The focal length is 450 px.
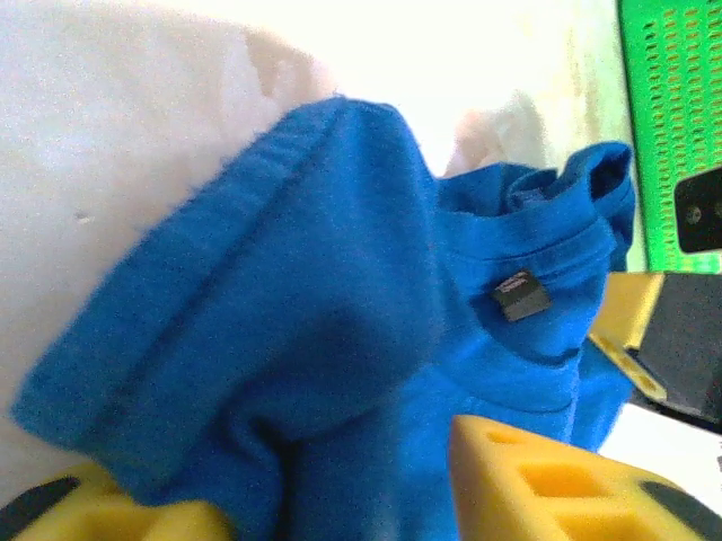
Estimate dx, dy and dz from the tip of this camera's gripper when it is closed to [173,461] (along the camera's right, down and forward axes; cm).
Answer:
(-2.7, -0.7, -3.1)

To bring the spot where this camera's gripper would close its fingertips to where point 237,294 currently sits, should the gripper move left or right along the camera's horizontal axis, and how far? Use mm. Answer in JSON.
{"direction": "left", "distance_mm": 18}

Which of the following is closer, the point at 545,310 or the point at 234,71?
the point at 234,71

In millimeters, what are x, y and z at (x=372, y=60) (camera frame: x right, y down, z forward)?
(6, -63, 131)

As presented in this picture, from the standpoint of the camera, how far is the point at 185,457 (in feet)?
0.21

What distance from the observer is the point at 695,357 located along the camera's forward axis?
0.553 ft

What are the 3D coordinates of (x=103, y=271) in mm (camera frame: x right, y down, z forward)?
(-45, -1, 79)

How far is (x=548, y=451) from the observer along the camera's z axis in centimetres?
7.3

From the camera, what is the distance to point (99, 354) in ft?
0.21

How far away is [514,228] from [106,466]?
122 mm

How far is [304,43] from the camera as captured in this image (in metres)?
0.11

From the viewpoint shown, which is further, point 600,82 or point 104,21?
point 600,82

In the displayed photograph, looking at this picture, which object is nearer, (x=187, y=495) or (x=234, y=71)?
(x=187, y=495)

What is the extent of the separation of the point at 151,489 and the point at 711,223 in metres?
0.27

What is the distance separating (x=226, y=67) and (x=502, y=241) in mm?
93

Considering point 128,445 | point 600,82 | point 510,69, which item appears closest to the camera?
point 128,445

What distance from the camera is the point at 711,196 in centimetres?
21.8

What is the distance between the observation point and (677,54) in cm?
30.9

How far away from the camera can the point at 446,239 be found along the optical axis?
0.13 m

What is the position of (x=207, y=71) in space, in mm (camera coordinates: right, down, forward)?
(-31, -43, 93)

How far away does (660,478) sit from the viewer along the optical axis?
0.217 ft

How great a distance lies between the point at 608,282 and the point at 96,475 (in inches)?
7.45

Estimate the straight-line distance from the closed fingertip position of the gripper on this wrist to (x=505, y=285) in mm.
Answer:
74

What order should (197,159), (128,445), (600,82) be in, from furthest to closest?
(600,82), (197,159), (128,445)

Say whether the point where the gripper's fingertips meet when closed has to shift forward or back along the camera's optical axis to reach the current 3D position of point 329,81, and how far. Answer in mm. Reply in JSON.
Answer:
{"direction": "forward", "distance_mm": 25}

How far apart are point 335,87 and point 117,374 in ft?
0.30

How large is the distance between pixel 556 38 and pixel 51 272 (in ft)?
0.86
